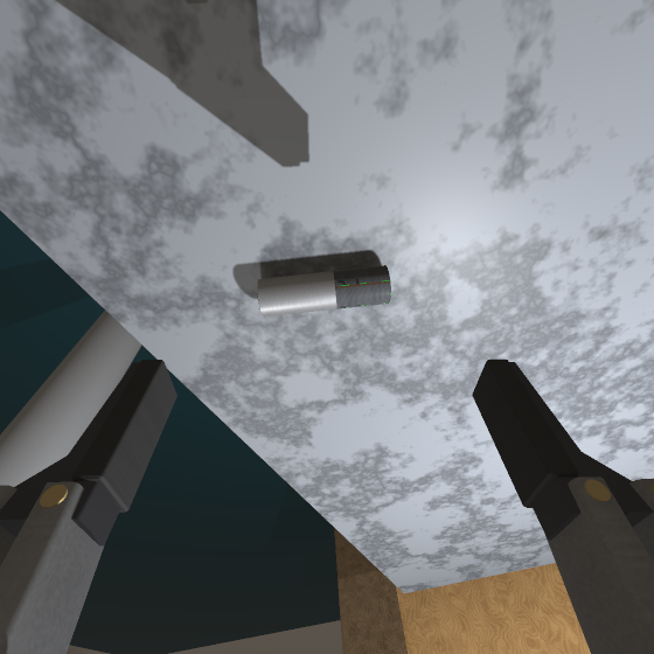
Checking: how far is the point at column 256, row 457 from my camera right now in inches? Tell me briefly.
65.3 inches or so.

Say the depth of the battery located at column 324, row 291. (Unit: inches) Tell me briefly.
6.9 inches or so.

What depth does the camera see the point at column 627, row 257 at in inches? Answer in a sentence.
I'd estimate 7.7 inches.

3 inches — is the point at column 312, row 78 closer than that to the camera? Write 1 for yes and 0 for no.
0

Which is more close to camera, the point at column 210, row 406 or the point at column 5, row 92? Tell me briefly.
The point at column 5, row 92, I think.

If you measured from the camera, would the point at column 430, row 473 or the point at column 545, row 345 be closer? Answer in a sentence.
The point at column 545, row 345 is closest.

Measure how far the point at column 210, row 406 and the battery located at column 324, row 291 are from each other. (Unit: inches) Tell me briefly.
About 5.5 inches.

